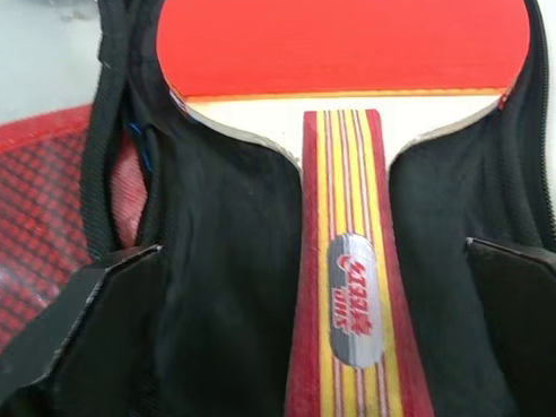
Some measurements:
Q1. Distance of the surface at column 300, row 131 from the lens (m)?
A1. 0.144 meters.

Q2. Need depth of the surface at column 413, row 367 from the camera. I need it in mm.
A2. 102 millimeters.

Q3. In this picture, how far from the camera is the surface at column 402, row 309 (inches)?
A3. 4.2 inches.

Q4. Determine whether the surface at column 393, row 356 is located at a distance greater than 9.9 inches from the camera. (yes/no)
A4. No.

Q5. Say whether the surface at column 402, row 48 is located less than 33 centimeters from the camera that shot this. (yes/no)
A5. Yes.

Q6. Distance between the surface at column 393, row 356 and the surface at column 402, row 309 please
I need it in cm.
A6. 1.2 centimeters.

